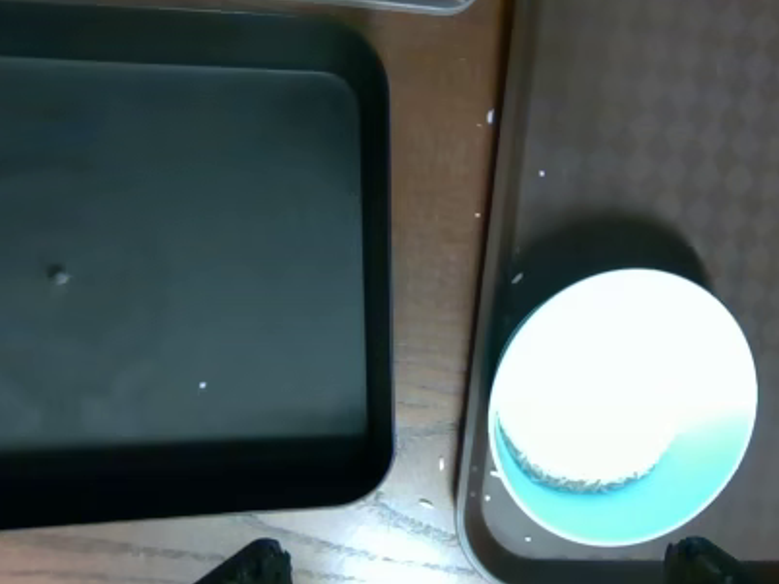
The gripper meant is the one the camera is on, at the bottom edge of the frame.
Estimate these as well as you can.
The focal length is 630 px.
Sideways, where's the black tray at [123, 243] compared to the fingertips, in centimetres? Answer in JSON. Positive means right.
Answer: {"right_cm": -14.4}
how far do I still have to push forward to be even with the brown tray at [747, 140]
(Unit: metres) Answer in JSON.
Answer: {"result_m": 0.244}
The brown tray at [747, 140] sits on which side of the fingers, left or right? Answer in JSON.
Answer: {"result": "right"}
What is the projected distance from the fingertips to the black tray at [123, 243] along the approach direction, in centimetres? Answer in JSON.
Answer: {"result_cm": 18.0}
